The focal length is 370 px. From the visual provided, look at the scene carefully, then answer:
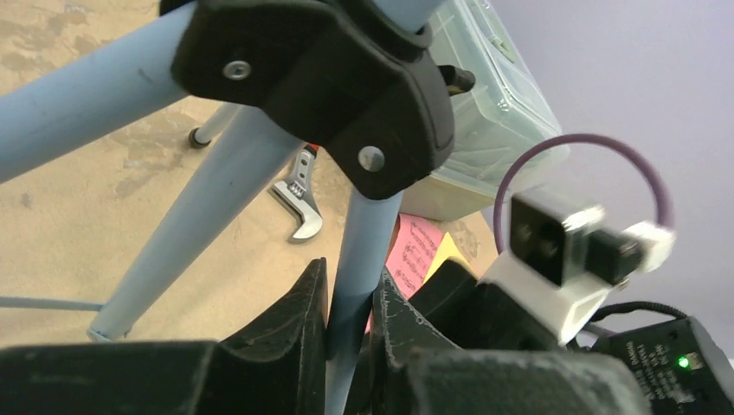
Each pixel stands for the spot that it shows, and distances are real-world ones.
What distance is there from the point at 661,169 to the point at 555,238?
0.547m

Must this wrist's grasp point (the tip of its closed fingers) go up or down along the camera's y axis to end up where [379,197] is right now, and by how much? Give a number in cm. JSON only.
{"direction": "up", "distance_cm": 2.7}

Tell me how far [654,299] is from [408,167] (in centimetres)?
71.6

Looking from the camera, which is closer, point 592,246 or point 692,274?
point 592,246

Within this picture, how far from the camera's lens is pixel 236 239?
0.345 meters

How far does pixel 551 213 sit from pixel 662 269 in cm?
58.0

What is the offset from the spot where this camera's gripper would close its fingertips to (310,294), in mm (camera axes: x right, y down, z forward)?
(-10, 0, -42)

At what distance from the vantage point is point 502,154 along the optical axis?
1.453 ft

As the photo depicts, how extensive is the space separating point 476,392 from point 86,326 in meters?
0.293

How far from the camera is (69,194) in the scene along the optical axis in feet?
0.885

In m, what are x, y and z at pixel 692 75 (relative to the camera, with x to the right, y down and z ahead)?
(0.470, -0.195, 0.541)

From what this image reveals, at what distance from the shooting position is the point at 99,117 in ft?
0.287

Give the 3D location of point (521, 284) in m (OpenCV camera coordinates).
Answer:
(0.079, 0.040, 0.197)

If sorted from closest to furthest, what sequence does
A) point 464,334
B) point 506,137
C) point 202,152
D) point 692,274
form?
point 464,334, point 202,152, point 506,137, point 692,274

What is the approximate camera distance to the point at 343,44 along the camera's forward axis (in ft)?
0.264

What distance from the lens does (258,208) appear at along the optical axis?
377mm

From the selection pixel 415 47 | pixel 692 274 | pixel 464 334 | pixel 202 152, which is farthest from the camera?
pixel 692 274

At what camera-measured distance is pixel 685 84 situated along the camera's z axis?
0.547m

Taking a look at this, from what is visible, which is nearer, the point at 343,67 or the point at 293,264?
the point at 343,67

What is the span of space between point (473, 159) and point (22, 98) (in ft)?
1.331

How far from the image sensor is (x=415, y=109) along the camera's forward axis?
8.5cm

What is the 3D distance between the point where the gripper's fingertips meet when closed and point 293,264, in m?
0.238

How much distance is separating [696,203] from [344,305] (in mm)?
683

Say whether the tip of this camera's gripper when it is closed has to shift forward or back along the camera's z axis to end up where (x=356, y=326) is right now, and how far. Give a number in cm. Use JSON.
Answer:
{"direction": "back", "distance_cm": 6.3}

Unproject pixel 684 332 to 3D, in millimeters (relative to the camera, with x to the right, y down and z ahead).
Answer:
(160, 63, 189)

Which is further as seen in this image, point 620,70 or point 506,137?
point 620,70

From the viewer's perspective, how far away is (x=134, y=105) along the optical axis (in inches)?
3.48
